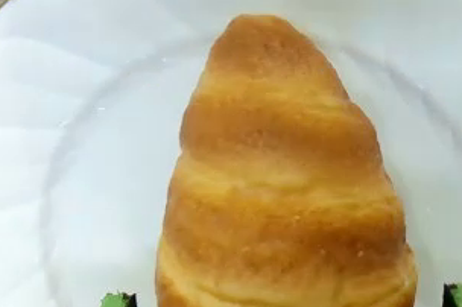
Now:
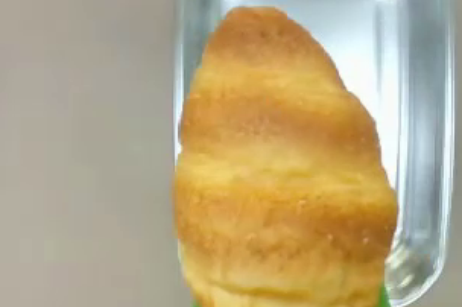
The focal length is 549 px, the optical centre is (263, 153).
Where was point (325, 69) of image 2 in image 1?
moved
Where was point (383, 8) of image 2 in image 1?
out of view
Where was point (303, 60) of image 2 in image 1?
moved
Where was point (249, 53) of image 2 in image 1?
moved
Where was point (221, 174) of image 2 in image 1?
moved
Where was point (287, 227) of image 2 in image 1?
moved
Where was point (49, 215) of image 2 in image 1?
out of view
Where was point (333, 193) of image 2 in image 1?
moved
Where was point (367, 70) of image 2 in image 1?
out of view
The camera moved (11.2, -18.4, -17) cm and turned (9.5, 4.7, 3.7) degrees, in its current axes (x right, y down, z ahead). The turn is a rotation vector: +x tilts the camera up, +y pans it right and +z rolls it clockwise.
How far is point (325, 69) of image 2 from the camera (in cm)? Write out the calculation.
Same point in image 1: it moved, so can't triangulate
Depth ≈ 12.5 cm
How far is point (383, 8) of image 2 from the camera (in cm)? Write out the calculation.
Same point in image 1: out of view, so can't triangulate
Depth ≈ 29.2 cm
